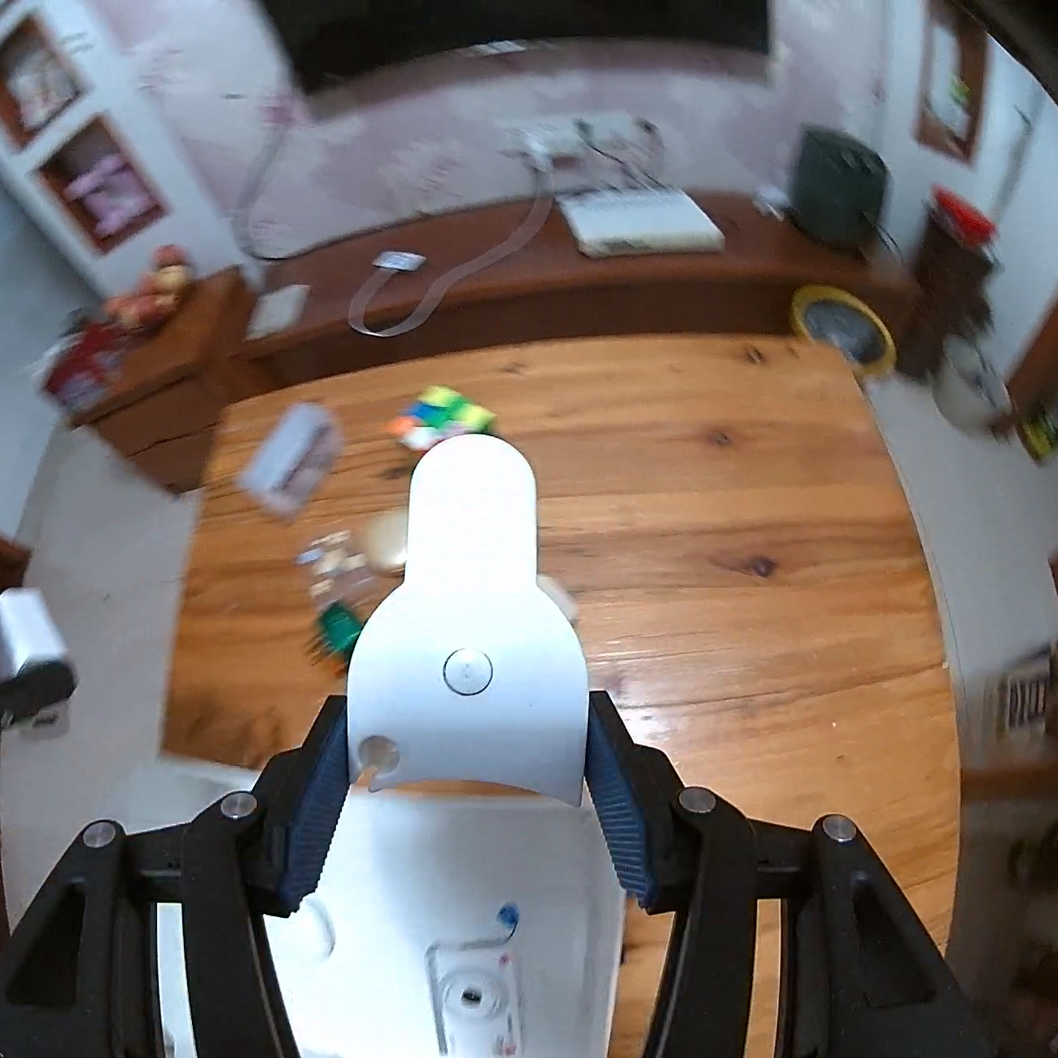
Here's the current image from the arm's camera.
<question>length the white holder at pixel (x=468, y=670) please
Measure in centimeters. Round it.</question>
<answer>8</answer>
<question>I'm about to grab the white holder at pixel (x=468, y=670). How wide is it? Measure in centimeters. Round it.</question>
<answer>4</answer>
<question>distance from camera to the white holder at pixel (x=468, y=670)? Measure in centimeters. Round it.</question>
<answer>10</answer>
